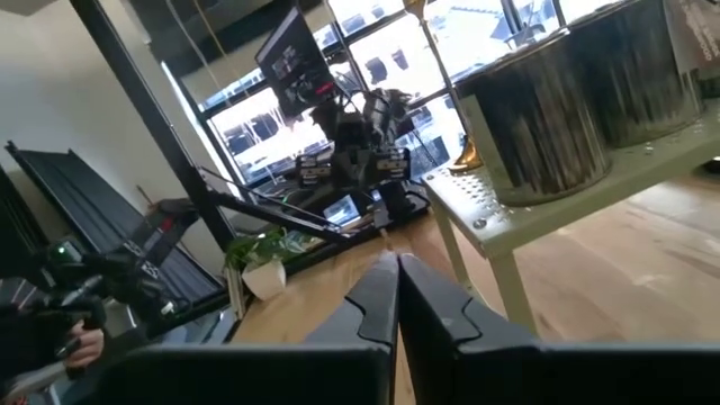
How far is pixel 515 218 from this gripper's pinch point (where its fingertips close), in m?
0.147

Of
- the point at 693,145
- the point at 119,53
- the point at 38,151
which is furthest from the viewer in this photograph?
the point at 38,151

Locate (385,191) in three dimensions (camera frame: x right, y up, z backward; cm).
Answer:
(3.6, 2.2, -76.1)

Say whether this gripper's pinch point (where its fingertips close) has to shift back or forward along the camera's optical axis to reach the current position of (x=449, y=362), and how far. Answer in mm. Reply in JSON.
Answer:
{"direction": "back", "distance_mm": 49}

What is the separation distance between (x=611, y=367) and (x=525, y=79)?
216mm

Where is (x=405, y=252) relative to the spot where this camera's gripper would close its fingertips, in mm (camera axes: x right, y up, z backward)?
(55, -70, -531)

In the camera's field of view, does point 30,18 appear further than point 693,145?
Yes

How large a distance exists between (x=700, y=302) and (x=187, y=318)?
88.6cm

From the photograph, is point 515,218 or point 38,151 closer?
point 515,218

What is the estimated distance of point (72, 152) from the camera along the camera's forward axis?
2879mm

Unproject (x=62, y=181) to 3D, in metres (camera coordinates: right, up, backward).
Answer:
(-2.066, 0.138, -2.437)

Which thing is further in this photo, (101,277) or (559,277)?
(101,277)

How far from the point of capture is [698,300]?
0.296 m

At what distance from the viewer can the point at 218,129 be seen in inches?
145.04

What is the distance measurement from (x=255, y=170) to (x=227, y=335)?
330.6cm

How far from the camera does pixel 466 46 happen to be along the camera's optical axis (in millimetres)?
3508

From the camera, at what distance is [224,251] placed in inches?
30.22

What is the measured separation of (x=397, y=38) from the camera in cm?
348.4

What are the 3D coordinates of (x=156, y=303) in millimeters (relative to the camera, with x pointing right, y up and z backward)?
(-481, -230, -824)

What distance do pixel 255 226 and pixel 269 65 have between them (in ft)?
3.342

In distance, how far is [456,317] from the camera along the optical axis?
0.066 meters

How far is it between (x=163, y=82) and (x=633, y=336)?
4083 mm

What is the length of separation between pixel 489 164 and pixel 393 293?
19.5cm

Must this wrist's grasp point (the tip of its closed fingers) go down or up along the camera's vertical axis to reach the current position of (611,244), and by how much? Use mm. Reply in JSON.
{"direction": "down", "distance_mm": 29}

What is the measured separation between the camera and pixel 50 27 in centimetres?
306.9

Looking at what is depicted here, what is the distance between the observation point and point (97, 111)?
3.162m

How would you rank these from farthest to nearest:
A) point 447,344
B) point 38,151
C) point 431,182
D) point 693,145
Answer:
1. point 38,151
2. point 431,182
3. point 693,145
4. point 447,344
